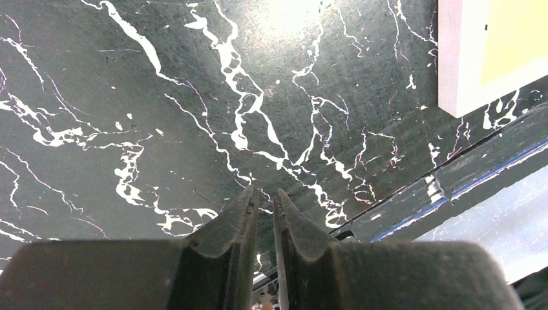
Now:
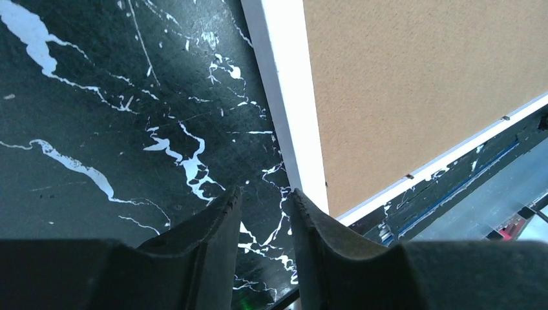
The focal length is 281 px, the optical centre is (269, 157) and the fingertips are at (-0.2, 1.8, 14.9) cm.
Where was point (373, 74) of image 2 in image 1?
out of view
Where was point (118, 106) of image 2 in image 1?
out of view
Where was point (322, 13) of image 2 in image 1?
out of view
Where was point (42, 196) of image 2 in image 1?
[107, 58]
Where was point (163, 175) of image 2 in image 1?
[201, 57]
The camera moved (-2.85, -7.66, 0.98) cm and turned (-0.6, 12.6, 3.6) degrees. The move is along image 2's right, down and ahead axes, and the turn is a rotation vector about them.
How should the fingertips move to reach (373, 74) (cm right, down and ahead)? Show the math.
In image 1: out of view, so can't triangulate
Depth: about 16.7 cm
Right of the camera = (x - centre x) * depth / focal length = (373 - 269) * 16.7 / 281 = 6.2 cm
Down from the camera = (y - centre y) * depth / focal length = (74 - 157) * 16.7 / 281 = -4.9 cm
Offset = (right, down, depth) - fingertips = (6.2, -4.9, 16.7) - (-0.2, 1.8, 14.9) = (6.4, -6.7, 1.8) cm
Between the fingers? no
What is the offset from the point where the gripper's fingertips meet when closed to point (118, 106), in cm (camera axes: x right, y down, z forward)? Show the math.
In image 1: out of view, so can't triangulate
Depth: about 13.1 cm
Right of the camera = (x - centre x) * depth / focal length = (118 - 269) * 13.1 / 281 = -7.0 cm
Down from the camera = (y - centre y) * depth / focal length = (106 - 157) * 13.1 / 281 = -2.4 cm
Offset = (right, down, depth) - fingertips = (-7.0, -2.4, 13.1) - (-0.2, 1.8, 14.9) = (-6.8, -4.2, -1.8) cm
Between the fingers? no
